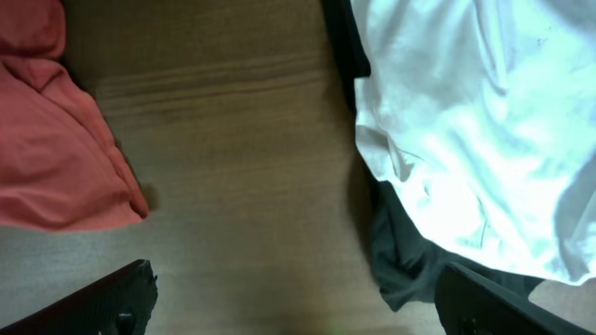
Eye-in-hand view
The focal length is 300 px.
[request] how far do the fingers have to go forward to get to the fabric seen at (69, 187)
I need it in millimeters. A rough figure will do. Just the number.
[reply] 204
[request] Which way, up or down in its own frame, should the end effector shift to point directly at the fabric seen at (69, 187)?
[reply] down
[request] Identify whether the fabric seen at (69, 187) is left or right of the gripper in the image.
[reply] left
